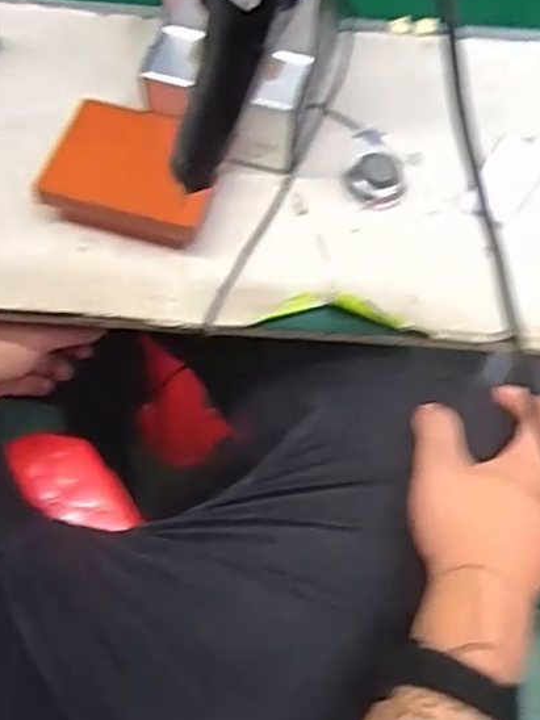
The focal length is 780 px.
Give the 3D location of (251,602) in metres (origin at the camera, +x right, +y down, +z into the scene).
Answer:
(-0.011, 0.146, 0.482)

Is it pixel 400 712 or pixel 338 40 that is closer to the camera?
pixel 400 712

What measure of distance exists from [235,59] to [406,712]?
0.318m

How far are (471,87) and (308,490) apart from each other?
40.3cm

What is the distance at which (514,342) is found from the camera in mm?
584

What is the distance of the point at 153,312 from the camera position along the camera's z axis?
58.8cm

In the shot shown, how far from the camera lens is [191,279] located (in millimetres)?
603

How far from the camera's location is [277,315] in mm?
584

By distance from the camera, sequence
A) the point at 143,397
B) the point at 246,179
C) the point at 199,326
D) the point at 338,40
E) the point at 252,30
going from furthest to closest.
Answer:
the point at 143,397
the point at 338,40
the point at 246,179
the point at 199,326
the point at 252,30

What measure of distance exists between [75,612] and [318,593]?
0.482 ft

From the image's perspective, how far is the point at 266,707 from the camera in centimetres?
45.8

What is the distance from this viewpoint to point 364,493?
501 mm

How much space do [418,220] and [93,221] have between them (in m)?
0.264

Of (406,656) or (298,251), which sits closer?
(406,656)

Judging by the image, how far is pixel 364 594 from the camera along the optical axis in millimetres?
470

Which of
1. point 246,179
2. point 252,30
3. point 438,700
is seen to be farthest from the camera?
point 246,179

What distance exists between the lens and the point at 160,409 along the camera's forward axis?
4.063ft

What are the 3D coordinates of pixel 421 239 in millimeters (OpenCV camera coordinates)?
(121, -97, 632)

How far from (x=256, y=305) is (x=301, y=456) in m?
0.121

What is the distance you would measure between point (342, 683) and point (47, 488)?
1.251 feet

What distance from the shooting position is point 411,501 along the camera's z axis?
0.466 meters

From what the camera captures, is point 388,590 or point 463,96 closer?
point 388,590

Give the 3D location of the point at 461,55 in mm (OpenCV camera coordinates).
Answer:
(175, -278, 709)
